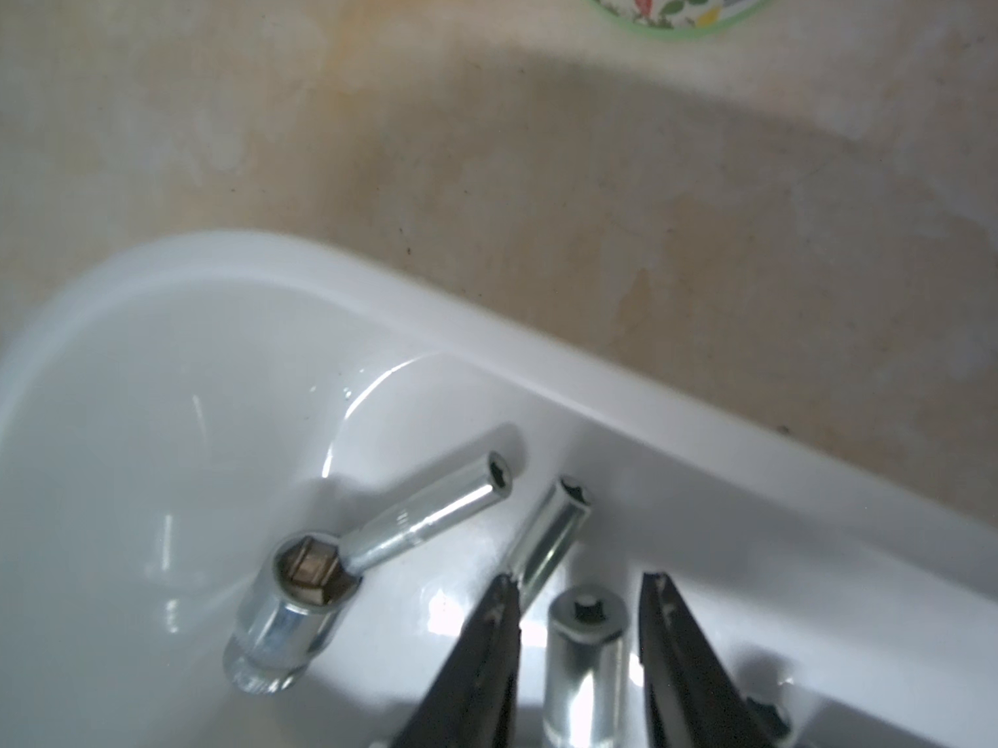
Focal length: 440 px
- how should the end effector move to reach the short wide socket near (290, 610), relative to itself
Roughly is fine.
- 7cm left, 1cm down and 0cm forward
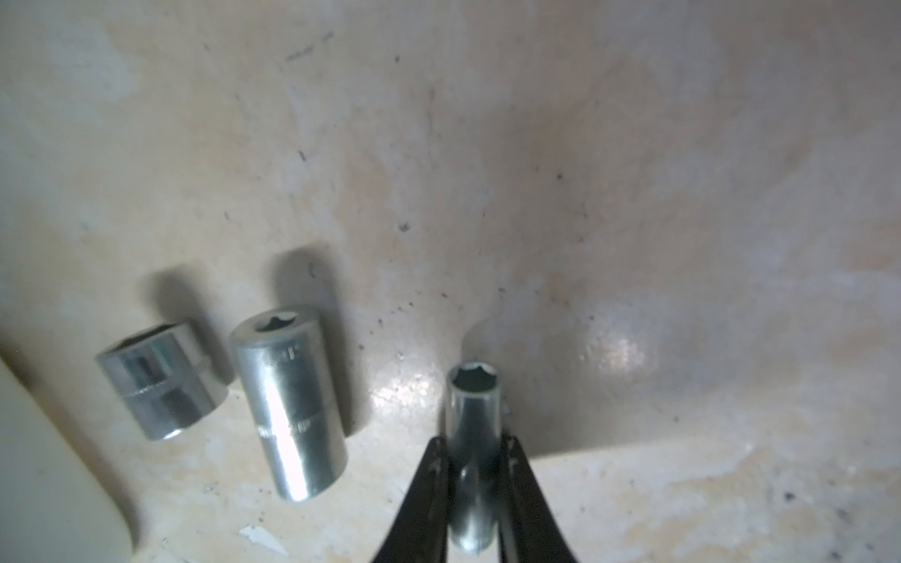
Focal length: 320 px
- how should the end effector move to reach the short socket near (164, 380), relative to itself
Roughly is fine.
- 8cm left, 3cm up and 0cm back
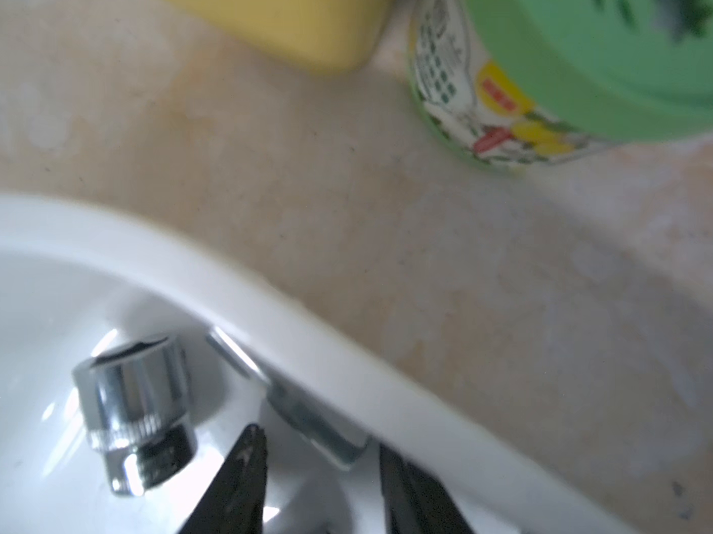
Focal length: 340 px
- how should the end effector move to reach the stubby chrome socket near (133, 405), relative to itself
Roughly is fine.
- 4cm left, 2cm up and 0cm back
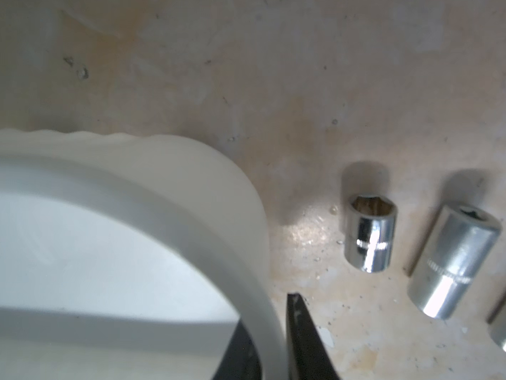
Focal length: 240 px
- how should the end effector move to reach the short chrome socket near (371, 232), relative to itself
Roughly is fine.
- 4cm right, 3cm up and 1cm forward
